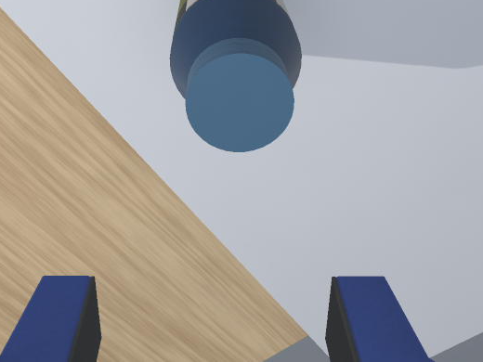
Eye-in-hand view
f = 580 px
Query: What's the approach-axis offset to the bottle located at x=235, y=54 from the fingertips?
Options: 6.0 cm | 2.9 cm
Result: 6.0 cm
